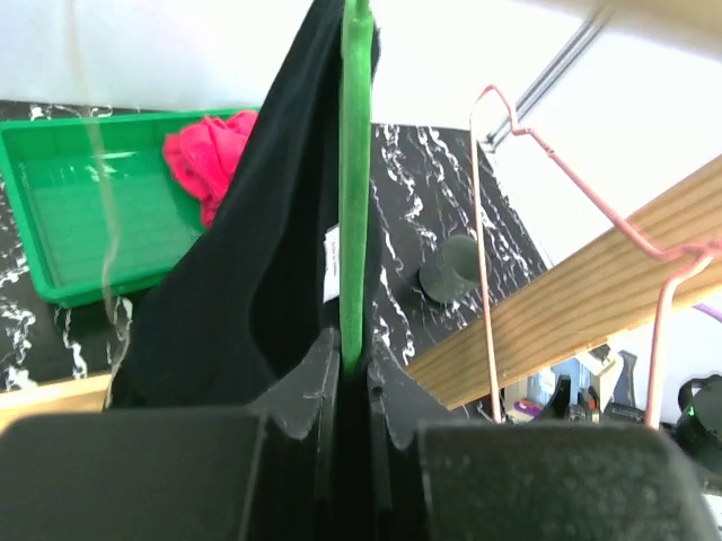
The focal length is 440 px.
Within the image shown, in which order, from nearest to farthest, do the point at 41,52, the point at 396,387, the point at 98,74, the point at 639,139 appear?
1. the point at 396,387
2. the point at 41,52
3. the point at 98,74
4. the point at 639,139

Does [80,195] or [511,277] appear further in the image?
[511,277]

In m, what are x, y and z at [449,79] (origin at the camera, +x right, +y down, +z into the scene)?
(0.171, -0.386, 0.863)

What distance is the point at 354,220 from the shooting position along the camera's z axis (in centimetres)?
11.8

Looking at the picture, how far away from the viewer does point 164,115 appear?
61.8 centimetres

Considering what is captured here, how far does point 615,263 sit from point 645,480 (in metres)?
0.216

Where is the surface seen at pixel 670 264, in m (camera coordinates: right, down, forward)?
(0.139, -0.005, 0.196)

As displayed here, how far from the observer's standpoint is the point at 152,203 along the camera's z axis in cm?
61.4

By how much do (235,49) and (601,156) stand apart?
0.705 metres

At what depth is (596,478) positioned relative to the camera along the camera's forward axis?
31 millimetres

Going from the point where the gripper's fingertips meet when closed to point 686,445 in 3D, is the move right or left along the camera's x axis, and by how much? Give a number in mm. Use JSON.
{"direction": "right", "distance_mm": 26}

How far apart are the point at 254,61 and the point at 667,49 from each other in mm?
699

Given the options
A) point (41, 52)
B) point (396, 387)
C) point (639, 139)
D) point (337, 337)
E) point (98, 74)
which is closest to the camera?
point (396, 387)

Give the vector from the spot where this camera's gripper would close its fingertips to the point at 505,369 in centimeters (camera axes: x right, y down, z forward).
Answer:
(9.4, 4.1, 13.3)

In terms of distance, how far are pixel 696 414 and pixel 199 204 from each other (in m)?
0.620

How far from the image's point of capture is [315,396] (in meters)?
0.085

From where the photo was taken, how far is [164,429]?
3.3cm

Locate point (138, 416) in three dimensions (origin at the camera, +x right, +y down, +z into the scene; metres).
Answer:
(-0.018, 0.011, 0.034)

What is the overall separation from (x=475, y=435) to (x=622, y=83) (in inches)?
38.94

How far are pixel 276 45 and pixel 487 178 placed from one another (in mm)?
522

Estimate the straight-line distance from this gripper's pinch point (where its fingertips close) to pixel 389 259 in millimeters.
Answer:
595

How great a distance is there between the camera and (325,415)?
81 mm

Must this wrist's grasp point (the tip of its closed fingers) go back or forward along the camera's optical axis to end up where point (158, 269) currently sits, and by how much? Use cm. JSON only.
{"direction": "forward", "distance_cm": 36.4}

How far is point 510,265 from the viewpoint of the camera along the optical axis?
85.8cm

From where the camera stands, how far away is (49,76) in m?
0.595

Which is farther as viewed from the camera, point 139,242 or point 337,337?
point 139,242

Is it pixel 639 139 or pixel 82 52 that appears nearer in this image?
pixel 82 52
